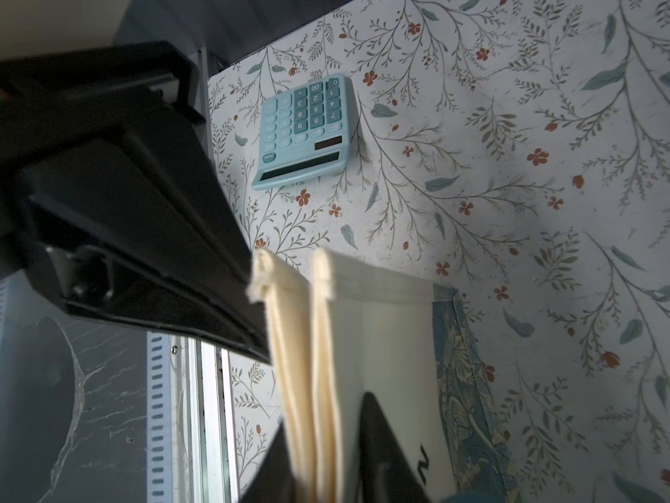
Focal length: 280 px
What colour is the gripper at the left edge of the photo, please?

Black.

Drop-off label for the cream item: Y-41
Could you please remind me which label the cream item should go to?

The cream item should go to Y-41.

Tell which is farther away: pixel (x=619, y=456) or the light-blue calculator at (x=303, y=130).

the light-blue calculator at (x=303, y=130)

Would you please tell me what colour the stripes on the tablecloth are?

No stripes; it has a floral pattern.

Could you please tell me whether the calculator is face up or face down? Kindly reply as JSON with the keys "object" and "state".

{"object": "calculator", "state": "face up"}

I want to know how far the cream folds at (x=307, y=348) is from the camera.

78 mm from the camera.

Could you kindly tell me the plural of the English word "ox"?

Oxen.

